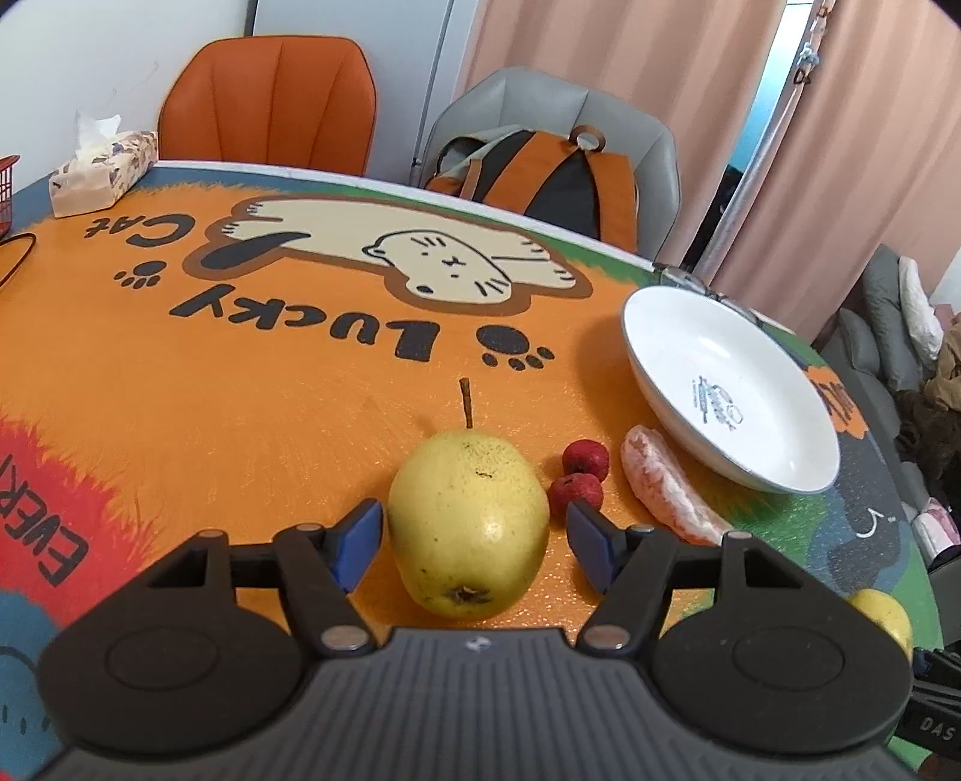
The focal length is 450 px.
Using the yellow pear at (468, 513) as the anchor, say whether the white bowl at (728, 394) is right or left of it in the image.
right
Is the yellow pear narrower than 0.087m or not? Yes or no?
yes
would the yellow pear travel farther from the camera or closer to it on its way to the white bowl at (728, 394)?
farther
